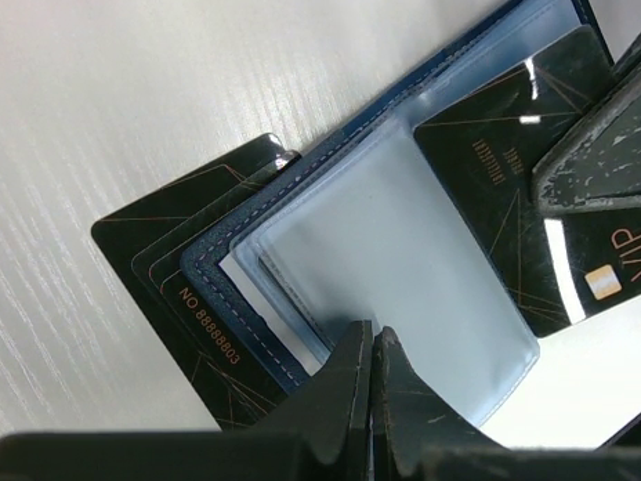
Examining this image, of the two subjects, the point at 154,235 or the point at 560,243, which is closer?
the point at 154,235

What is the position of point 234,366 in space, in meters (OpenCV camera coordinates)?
(-0.023, 0.035, 0.148)

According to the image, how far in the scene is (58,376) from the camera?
0.436 ft

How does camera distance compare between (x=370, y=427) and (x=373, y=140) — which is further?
(x=373, y=140)

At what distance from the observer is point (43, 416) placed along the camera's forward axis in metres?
0.13

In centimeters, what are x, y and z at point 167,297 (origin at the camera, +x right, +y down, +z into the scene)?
(-3.9, 1.5, 14.1)

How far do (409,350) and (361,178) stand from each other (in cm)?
5.2

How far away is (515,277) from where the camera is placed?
0.538 ft

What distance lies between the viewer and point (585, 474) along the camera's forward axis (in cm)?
3.0

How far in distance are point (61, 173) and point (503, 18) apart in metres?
0.14

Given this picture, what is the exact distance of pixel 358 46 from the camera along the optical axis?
0.16m

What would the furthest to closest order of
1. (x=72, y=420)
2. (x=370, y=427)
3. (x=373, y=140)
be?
(x=373, y=140), (x=72, y=420), (x=370, y=427)

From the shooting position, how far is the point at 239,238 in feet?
0.47

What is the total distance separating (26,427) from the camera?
0.429ft

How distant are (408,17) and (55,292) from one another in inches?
4.87

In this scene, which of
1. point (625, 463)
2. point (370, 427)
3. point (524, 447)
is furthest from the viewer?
point (524, 447)

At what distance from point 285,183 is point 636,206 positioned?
3.87 inches

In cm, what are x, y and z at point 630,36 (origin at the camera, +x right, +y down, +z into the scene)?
(12.1, -7.9, 20.3)

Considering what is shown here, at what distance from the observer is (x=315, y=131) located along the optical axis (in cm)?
15.5

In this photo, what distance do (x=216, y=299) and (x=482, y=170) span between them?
0.275 feet

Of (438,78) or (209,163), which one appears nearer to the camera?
(209,163)

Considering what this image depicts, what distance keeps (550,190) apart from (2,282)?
0.14 m

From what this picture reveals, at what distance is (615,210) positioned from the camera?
0.506 ft
